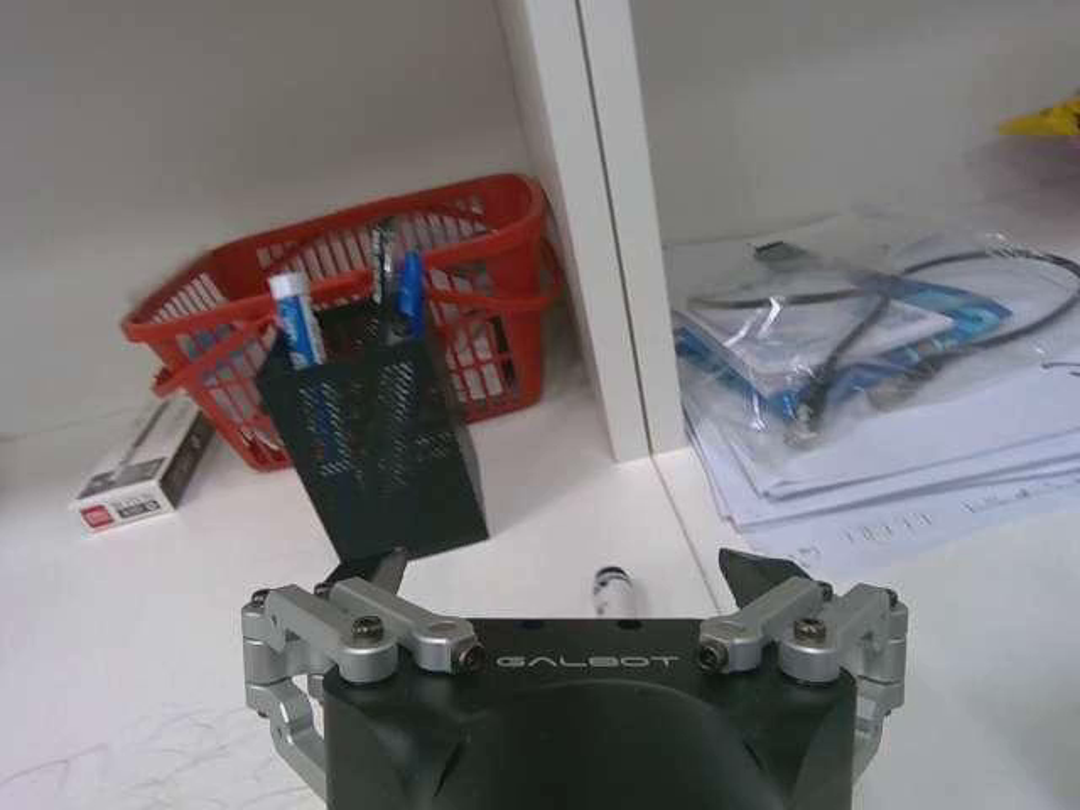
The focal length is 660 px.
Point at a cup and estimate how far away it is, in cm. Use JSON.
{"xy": [385, 451], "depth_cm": 28.6}
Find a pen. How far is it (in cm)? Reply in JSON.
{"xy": [610, 591], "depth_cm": 25.7}
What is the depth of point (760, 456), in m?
0.303
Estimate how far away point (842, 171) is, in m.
0.520
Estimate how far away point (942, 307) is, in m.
0.349
